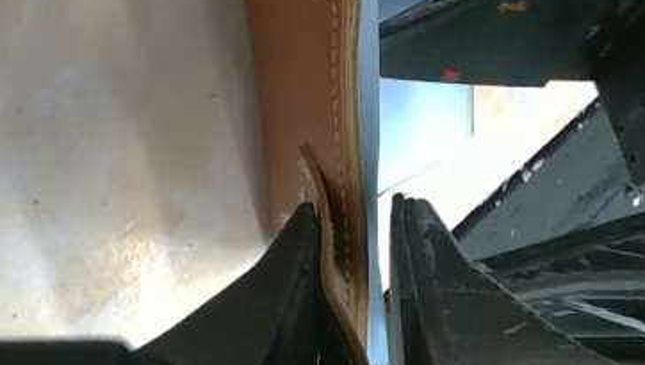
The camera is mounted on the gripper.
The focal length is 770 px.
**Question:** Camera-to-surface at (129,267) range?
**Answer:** 0.19 m

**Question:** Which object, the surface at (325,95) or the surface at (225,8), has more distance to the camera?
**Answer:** The surface at (225,8)

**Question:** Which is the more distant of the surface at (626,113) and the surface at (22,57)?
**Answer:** The surface at (626,113)

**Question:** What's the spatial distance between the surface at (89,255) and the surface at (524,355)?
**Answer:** 0.13 m

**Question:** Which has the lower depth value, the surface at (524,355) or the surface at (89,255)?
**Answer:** The surface at (524,355)

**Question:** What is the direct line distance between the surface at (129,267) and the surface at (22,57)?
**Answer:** 0.06 m

